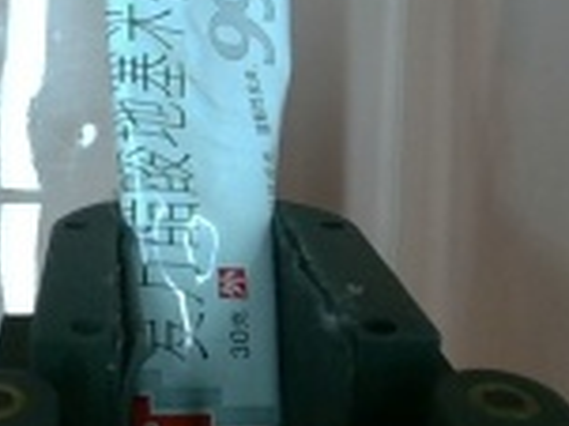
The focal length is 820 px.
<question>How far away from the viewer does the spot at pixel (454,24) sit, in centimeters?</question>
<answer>~19.5 centimeters</answer>
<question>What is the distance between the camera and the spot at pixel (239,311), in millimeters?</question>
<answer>~87 millimeters</answer>
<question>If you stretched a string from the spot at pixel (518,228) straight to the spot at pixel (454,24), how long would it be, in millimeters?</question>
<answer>~48 millimeters</answer>
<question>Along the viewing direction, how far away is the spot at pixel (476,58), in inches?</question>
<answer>~7.7 inches</answer>
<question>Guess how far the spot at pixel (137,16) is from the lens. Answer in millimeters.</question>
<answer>~90 millimeters</answer>
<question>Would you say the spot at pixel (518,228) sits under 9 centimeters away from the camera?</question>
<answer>no</answer>
